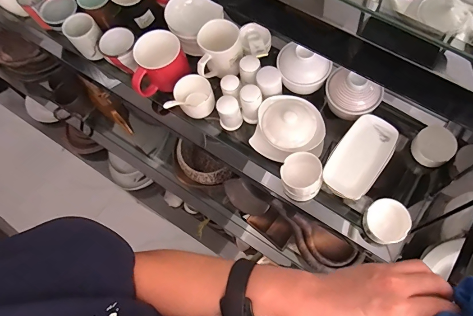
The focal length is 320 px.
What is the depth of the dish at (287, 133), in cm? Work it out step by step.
Edge pixels: (250, 138), (325, 137)
Real size ≈ 14.3 cm
Apparent size = √((325 − 250)² + (138 − 137)²) = 75 px
Distance from the camera = focal length × real size / apparent size = 320 × 14.3 / 75 = 61.0 cm
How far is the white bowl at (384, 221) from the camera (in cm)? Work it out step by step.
Edge pixels: (362, 222), (412, 222)
Real size ≈ 9.0 cm
Apparent size = 412 − 362 = 50 px
Distance from the camera = focal length × real size / apparent size = 320 × 9.0 / 50 = 57.6 cm
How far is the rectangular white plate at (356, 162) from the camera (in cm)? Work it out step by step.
Edge pixels: (385, 120), (334, 194)
Real size ≈ 15.8 cm
Apparent size = √((385 − 334)² + (194 − 120)²) = 90 px
Distance from the camera = focal length × real size / apparent size = 320 × 15.8 / 90 = 56.2 cm
